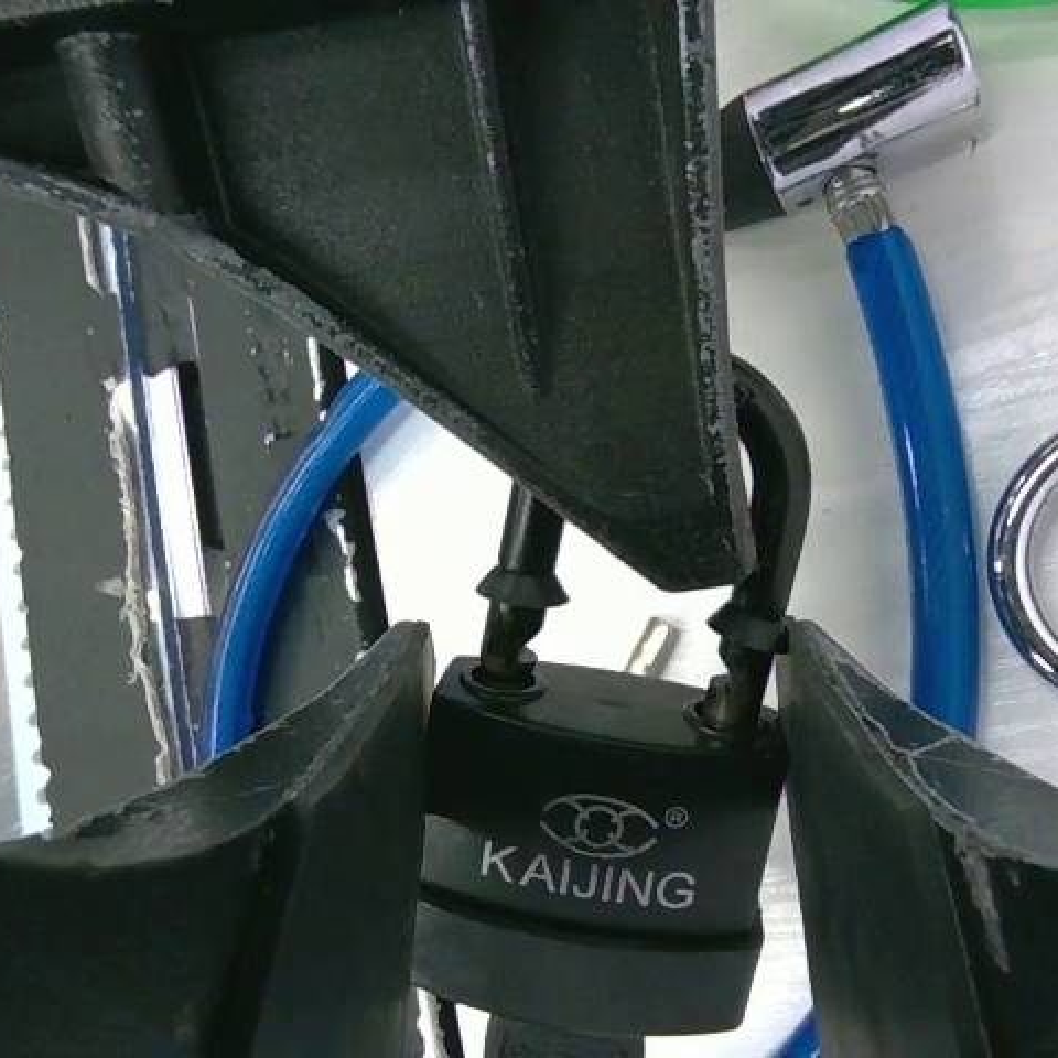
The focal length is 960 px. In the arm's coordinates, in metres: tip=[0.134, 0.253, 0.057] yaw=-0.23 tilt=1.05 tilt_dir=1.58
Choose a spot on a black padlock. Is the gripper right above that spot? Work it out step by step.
Black padlock: at (605, 772)
Going straight down, the gripper lands at: (708, 639)
Offset right in the image ≈ 0.007 m (as if seen from straight overhead; perspective puts the point's pixel left of the landing spot)
Offset up in the image ≈ -0.018 m
Image right, in the arm's axes = (cos(yaw), sin(yaw)) = (cos(-0.23), sin(-0.23)) = (0.974, -0.228)
Image up, in the arm's axes = (-sin(yaw), cos(yaw)) = (0.228, 0.974)
Move = offset right × image right + offset up × image up = 0.007 × (0.974, -0.228) + (-0.018) × (0.228, 0.974) = (0.003, -0.019) m
Target = tip + move = (0.134, 0.253) + (0.003, -0.019) = (0.137, 0.234) m
Distance to move = √(0.003² + (-0.019)²) = 0.019 m
Lined up (within 0.02 m)? 0.019 < 0.02, so yes
